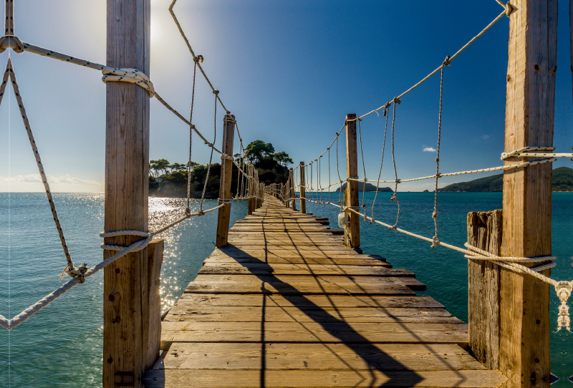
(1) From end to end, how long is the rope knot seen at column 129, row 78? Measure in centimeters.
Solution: 14.6cm
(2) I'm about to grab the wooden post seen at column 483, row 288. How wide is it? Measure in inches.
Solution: 3.9in
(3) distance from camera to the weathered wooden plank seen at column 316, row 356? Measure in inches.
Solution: 40.7in
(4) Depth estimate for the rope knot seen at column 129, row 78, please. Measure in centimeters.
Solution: 82.9cm
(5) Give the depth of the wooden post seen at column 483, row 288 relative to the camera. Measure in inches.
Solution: 38.8in
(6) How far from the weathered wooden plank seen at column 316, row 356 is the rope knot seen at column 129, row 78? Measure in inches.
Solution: 41.6in
